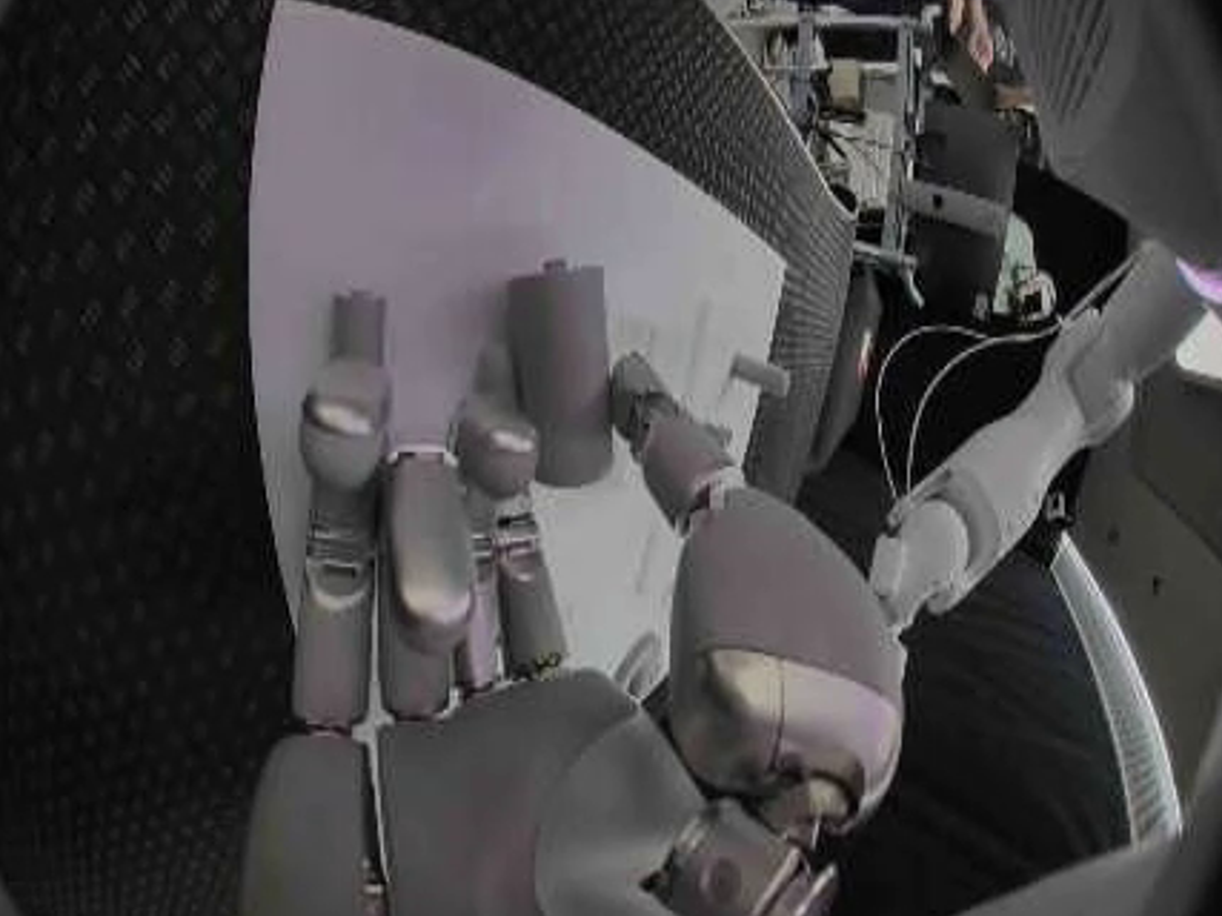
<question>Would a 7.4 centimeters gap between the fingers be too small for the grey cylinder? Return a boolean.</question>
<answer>False</answer>
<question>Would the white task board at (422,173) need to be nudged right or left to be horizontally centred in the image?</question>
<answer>Right.</answer>
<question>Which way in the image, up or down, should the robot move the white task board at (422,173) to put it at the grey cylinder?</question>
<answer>Down.</answer>
